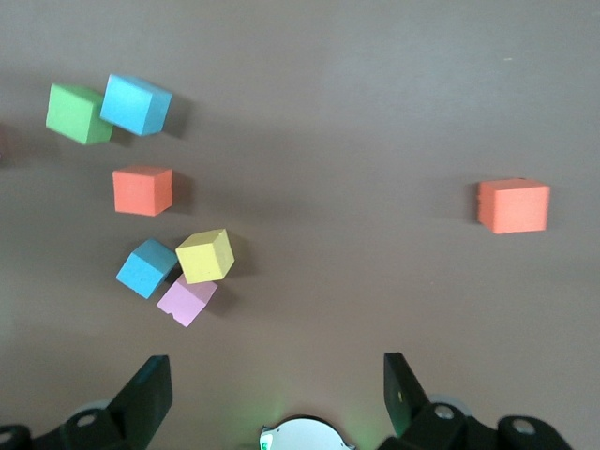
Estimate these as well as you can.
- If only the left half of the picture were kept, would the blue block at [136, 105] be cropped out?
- No
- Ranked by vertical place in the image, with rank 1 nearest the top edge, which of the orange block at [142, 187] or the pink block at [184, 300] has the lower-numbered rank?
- The orange block
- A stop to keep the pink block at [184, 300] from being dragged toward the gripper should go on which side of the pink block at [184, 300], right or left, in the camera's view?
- Right
